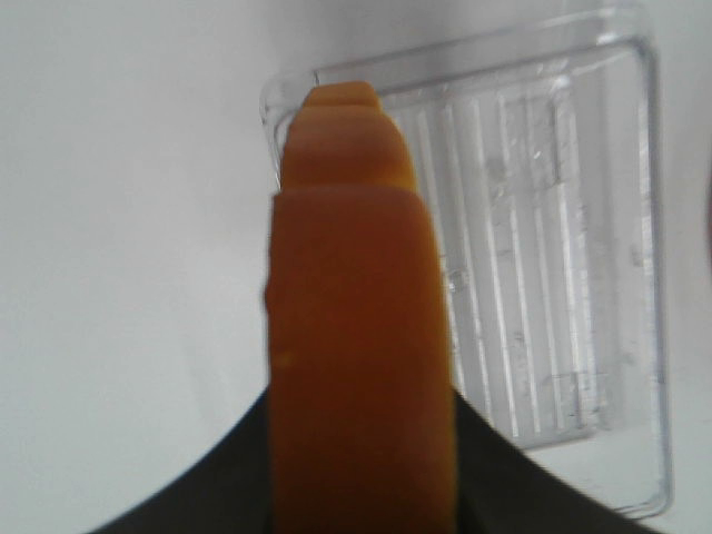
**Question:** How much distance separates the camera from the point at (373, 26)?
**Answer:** about 8.4 inches

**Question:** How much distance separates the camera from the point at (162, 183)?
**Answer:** about 8.9 inches

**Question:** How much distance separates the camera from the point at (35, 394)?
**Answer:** about 9.8 inches

